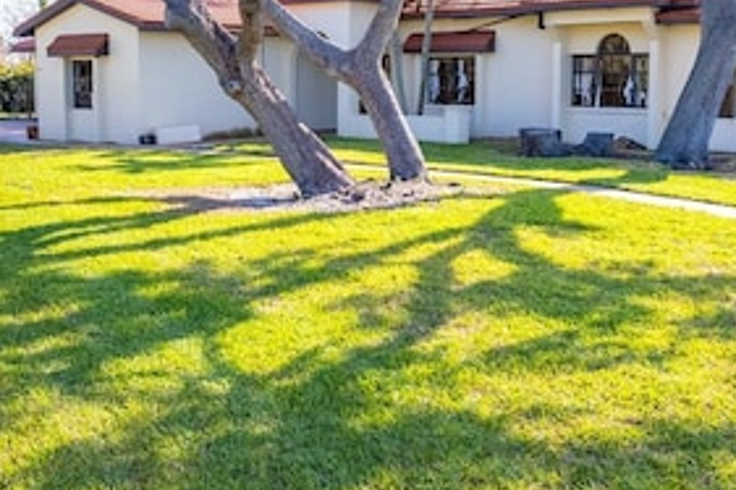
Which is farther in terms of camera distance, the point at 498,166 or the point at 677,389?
the point at 498,166

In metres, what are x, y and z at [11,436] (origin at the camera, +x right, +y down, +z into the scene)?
(-1.87, 1.00, 5.07)

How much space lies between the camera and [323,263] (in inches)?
369

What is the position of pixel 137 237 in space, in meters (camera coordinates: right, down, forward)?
(-2.59, -0.10, 10.73)

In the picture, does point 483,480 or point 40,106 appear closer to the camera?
point 483,480

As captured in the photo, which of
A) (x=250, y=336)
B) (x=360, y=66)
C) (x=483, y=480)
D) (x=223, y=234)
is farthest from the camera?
(x=360, y=66)

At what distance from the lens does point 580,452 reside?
16.3 ft

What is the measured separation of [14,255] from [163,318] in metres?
3.07

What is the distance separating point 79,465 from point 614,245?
7.00m

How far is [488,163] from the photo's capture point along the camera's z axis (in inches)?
745

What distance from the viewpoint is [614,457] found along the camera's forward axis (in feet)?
16.1

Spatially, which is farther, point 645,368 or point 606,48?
point 606,48

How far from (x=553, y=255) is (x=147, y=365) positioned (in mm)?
4847

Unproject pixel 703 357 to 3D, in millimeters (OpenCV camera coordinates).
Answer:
(2213, 734, 6523)

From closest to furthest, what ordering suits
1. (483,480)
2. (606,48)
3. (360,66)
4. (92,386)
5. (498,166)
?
(483,480) < (92,386) < (360,66) < (498,166) < (606,48)

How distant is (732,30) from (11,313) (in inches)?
603

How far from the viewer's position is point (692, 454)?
16.3ft

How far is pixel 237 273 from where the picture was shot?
351 inches

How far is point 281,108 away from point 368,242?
3.99m

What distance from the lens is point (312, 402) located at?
5.63 meters

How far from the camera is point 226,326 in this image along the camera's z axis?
7172 mm

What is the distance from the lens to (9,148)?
22994 mm

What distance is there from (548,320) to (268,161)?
12451 mm
